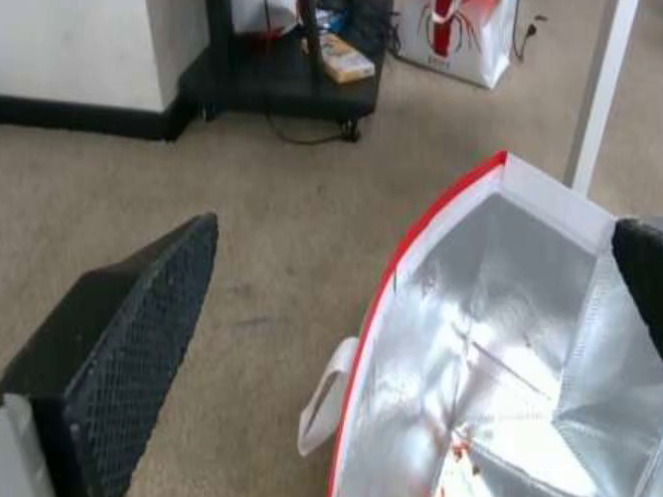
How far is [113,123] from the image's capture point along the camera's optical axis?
1025mm

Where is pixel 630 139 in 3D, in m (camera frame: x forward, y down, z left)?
(1.042, -0.187, -0.689)

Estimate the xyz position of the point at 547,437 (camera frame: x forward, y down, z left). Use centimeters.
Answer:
(46.6, 14.0, -21.2)

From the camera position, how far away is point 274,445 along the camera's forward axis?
22.35 inches

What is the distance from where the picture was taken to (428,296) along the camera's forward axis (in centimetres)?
38.7

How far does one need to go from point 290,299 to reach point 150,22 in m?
0.510

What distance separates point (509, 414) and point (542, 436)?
0.112ft

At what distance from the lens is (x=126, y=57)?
0.959 meters

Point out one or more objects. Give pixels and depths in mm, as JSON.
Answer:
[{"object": "black cart", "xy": [292, 68], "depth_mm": 1084}, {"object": "bag", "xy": [511, 387], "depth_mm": 467}]

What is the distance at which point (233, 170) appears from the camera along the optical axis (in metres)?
0.959

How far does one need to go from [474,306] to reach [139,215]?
62.9 centimetres

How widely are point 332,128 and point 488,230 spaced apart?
0.709 m

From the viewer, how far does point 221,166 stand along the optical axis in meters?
0.964

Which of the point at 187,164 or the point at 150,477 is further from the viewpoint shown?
the point at 187,164

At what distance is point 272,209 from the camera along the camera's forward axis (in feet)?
2.874

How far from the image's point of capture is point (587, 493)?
18.20 inches

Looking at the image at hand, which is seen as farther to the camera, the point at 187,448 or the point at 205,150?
the point at 205,150

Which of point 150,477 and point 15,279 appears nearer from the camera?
point 150,477
